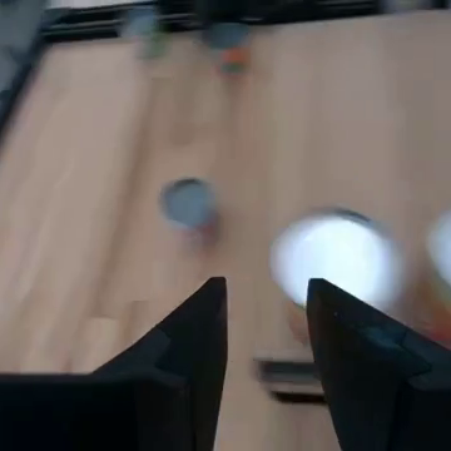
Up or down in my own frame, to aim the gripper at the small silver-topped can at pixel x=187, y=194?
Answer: down
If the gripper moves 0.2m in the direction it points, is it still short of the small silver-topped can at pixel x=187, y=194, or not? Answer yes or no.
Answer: yes
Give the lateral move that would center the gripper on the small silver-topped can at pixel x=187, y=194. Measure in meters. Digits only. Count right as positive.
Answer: -0.073
